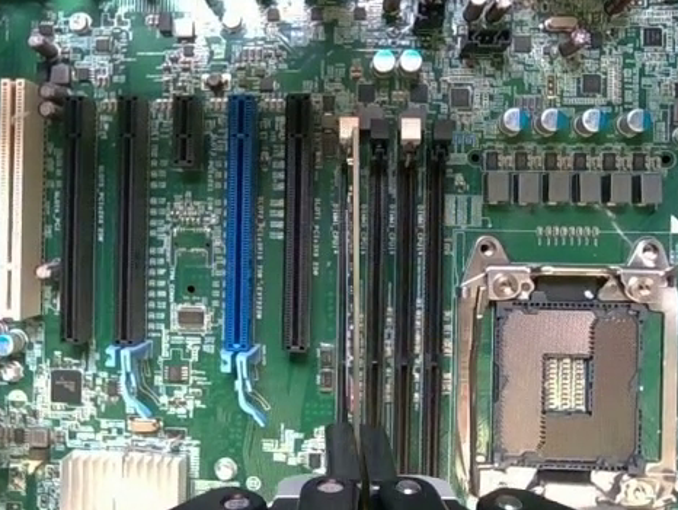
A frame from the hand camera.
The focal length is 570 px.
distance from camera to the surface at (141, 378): 0.212 meters
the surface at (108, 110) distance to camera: 0.209 meters
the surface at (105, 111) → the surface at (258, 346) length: 0.105 meters
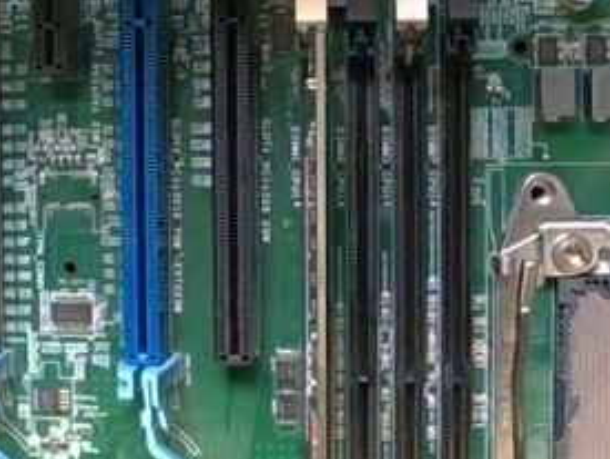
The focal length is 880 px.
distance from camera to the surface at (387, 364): 0.199 meters
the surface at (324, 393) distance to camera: 0.195 meters
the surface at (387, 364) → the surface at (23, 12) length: 0.117 meters
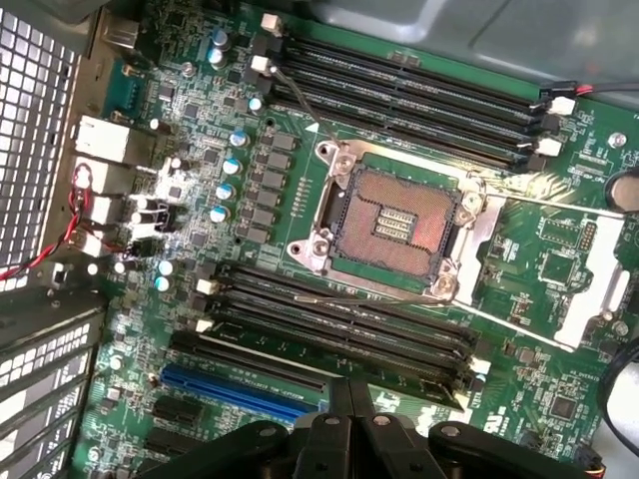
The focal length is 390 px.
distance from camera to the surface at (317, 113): 0.208 meters
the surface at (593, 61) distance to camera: 0.172 meters
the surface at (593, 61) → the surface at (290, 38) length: 0.141 meters
